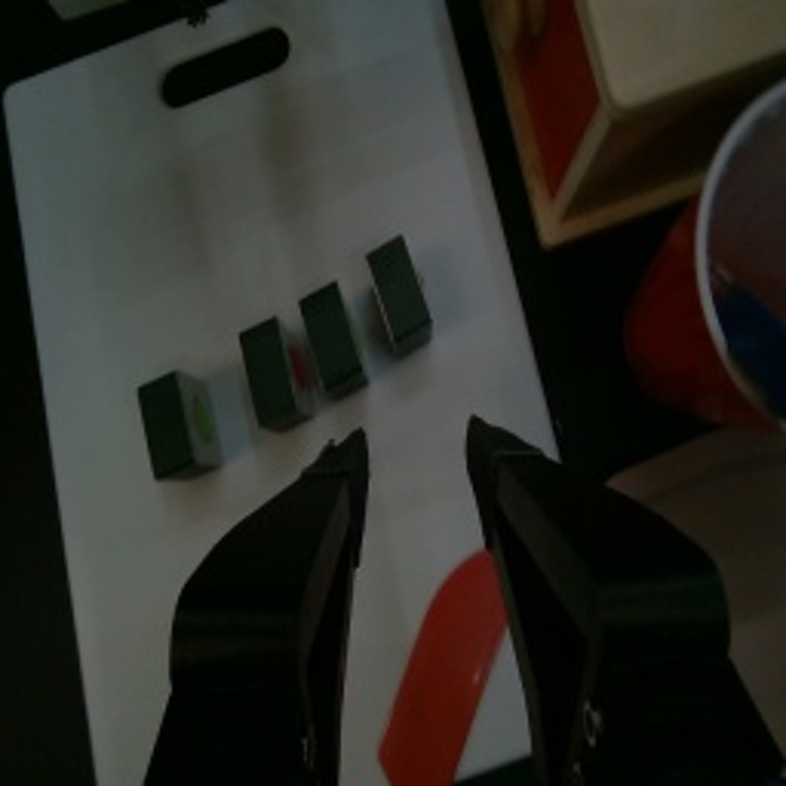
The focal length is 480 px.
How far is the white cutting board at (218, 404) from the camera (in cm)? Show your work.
Physical size ~ 27.2 cm
Opposite edges: (49, 428), (532, 361)
Apparent size = sqrt((532 - 49)**2 + (428 - 361)**2) = 488 px
Depth = focal length * physical size / apparent size = 480 * 27.2 / 488 = 26.8 cm
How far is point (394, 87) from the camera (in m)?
0.281
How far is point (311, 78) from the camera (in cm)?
28.4
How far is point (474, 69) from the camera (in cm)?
28.1
